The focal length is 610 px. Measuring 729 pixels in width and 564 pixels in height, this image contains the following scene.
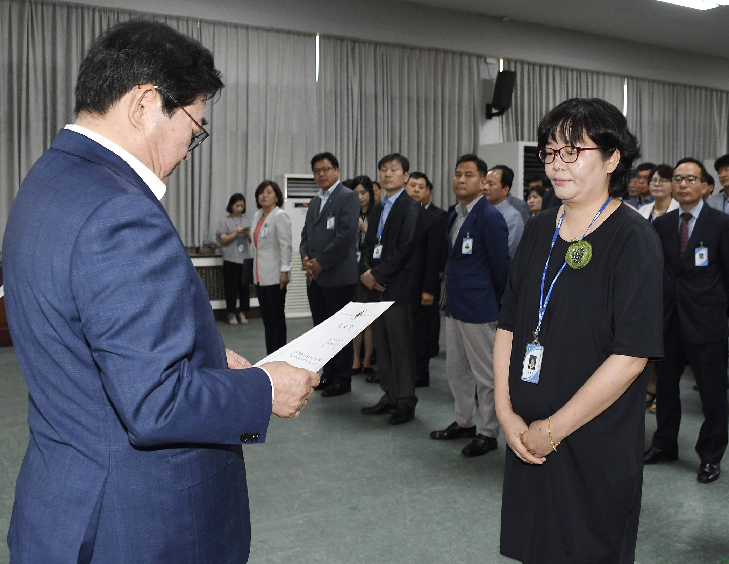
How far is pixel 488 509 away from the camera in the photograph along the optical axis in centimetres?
264

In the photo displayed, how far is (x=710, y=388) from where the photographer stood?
3002 mm

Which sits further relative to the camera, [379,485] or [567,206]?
[379,485]

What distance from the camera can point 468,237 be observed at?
11.1 ft

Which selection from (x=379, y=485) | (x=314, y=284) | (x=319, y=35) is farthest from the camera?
(x=319, y=35)

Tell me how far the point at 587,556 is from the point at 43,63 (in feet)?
23.5

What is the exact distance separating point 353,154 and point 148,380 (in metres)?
7.59

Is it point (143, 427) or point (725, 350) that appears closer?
point (143, 427)

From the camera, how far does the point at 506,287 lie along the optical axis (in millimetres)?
1654

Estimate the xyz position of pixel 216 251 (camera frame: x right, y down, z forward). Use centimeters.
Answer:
(-186, -38, 770)

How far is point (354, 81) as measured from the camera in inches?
320

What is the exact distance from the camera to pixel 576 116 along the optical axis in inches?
58.1

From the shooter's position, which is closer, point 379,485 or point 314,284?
point 379,485

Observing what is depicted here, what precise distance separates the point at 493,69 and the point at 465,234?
6521 millimetres

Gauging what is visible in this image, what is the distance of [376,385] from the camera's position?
478 cm

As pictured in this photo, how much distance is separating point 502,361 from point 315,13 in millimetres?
7189

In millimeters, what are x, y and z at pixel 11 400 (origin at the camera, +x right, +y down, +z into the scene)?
(-2485, 831, 4320)

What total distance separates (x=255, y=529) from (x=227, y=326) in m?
5.00

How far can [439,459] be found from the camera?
322cm

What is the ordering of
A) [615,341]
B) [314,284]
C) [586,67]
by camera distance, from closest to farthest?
[615,341]
[314,284]
[586,67]

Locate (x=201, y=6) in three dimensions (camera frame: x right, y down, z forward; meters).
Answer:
(-1.91, -3.22, 7.17)

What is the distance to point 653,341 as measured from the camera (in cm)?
133

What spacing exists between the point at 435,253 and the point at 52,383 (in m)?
3.73
